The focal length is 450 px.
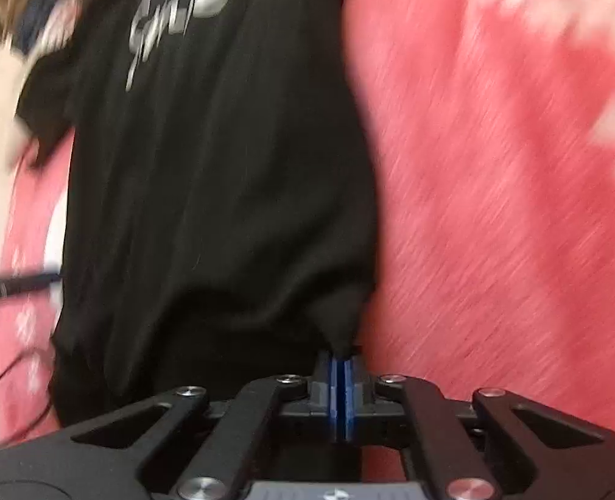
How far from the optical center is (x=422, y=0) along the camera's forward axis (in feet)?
0.603

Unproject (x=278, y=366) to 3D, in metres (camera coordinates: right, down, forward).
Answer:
(-0.012, 0.047, 0.182)

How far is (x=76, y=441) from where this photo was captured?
0.068 meters

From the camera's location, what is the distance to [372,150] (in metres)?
0.186

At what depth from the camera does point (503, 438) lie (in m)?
0.071

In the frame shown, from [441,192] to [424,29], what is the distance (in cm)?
7.8

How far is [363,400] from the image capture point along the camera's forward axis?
0.096m

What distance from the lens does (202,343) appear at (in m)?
0.198

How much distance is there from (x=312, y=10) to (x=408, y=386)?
0.188 metres

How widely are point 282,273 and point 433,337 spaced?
0.063 meters

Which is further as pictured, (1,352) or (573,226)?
(1,352)

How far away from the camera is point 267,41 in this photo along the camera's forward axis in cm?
22.2

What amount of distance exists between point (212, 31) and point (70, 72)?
28.4cm

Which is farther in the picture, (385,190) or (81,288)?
(81,288)

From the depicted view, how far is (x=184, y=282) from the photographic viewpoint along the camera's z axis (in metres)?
0.196

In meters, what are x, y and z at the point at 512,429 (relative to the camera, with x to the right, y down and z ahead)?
(0.036, 0.032, 0.071)

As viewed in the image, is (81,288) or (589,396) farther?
(81,288)

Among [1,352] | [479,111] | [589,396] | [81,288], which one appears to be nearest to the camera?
[589,396]

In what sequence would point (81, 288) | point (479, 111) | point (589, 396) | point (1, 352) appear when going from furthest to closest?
point (1, 352), point (81, 288), point (479, 111), point (589, 396)

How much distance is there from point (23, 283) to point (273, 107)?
0.236 m

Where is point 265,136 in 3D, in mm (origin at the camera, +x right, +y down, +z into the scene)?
(-19, -51, 197)

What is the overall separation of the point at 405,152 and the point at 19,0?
0.682 m

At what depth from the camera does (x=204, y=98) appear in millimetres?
251
